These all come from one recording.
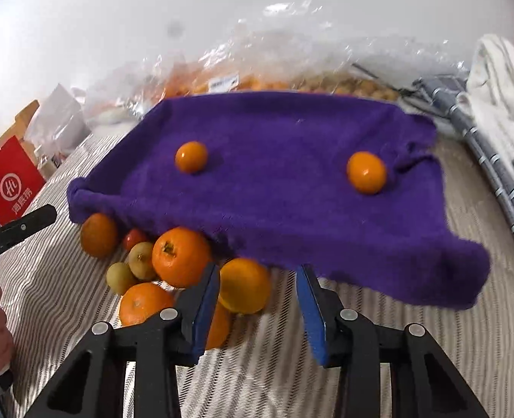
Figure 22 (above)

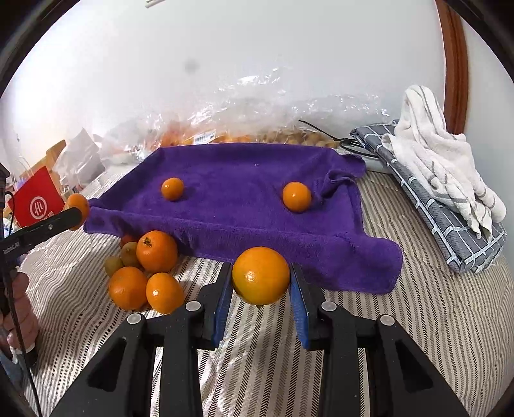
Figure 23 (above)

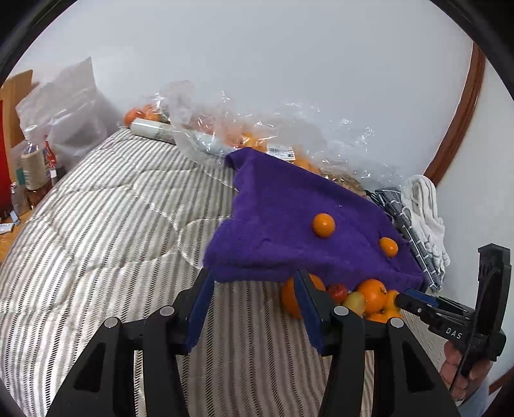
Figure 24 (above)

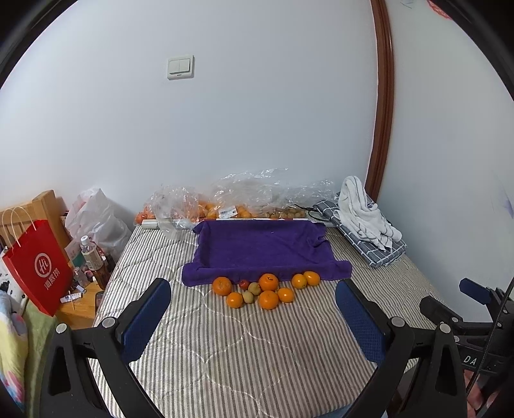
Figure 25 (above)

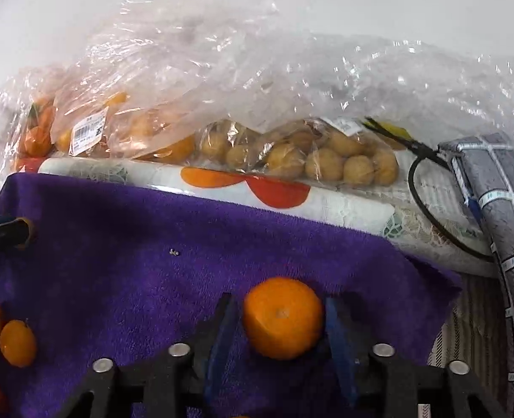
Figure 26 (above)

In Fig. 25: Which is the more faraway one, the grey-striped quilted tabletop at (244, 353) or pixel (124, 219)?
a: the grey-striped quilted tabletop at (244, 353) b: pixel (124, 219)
b: pixel (124, 219)
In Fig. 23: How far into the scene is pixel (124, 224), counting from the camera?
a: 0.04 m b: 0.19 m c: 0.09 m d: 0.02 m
b: 0.19 m
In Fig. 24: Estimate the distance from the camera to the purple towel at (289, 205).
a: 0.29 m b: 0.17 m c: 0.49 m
a: 0.29 m
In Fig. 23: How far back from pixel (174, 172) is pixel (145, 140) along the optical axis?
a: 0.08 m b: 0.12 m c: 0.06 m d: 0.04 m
c: 0.06 m
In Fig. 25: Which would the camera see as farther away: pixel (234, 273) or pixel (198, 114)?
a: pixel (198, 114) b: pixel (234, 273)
a: pixel (198, 114)
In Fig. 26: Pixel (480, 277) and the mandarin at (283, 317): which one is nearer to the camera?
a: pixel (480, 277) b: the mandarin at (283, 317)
b: the mandarin at (283, 317)
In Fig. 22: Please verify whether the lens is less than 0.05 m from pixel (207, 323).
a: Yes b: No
b: No
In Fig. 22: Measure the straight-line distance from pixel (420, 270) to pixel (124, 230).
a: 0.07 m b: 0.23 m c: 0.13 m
b: 0.23 m
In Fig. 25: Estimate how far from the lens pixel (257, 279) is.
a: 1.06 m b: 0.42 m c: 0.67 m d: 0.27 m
b: 0.42 m
